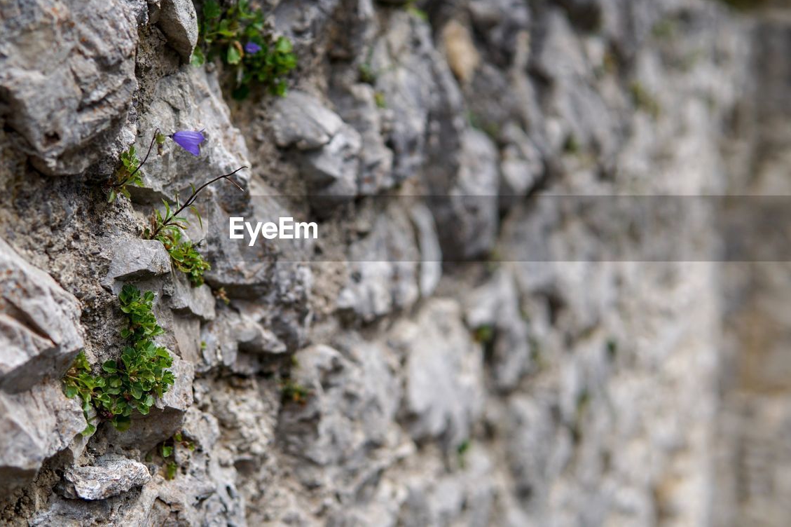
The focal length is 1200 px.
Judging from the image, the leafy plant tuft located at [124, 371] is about 93 mm long.
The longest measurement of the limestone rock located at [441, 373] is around 131 mm.
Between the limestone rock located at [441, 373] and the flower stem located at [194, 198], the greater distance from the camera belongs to the limestone rock.
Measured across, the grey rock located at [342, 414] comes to 119 mm.
